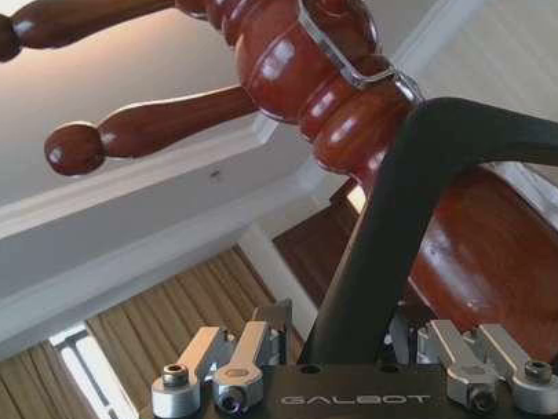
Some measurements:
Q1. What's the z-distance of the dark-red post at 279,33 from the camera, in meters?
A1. 0.292 meters

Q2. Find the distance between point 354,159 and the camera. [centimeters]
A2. 29.2 centimeters

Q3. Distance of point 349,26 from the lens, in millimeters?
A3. 292 millimeters

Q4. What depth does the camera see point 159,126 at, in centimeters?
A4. 29.9 centimeters

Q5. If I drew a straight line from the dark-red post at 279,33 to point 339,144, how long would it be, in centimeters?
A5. 6.8 centimeters

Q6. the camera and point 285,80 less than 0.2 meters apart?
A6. No

